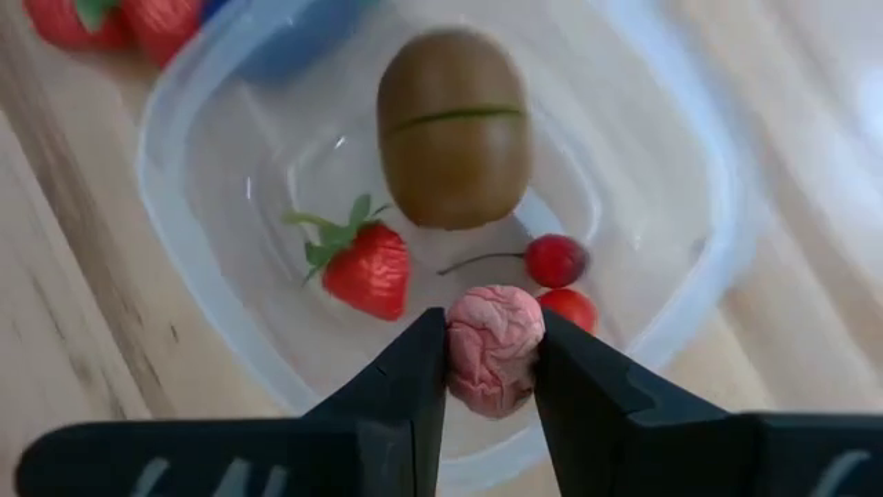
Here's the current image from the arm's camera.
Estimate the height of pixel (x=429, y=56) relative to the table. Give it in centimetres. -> 4.4
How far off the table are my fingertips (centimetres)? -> 7.4
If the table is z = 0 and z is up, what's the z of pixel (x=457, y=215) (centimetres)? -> 3.2
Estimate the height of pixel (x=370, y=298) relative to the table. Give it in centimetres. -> 2.4
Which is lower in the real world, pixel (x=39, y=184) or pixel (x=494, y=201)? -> pixel (x=39, y=184)
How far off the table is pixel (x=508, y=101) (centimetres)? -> 4.0
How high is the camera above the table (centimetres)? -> 18.3
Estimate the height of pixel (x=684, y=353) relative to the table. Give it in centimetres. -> 0.0
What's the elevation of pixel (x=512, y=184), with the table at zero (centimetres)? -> 3.3
